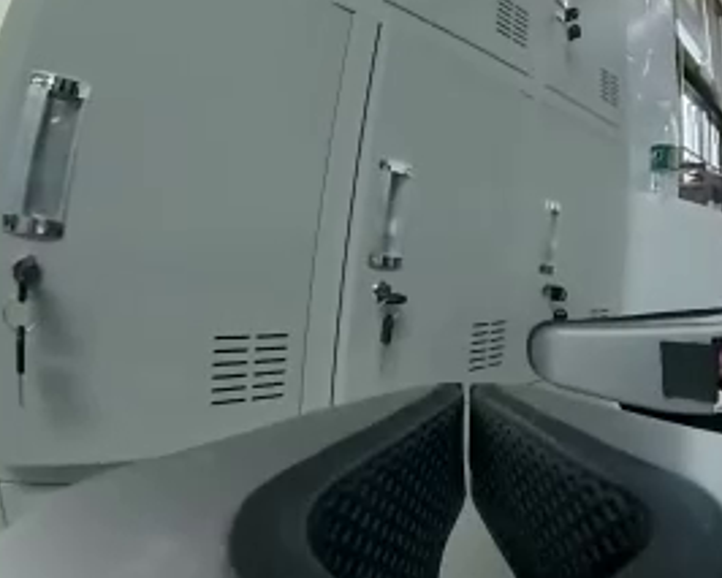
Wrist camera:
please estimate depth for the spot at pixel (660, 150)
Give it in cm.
69.0 centimeters
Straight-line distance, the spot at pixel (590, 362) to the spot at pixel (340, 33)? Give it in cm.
36.2 centimeters
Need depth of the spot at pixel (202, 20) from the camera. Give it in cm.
28.5 centimeters
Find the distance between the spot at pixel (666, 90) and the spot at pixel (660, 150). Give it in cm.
24.3 centimeters
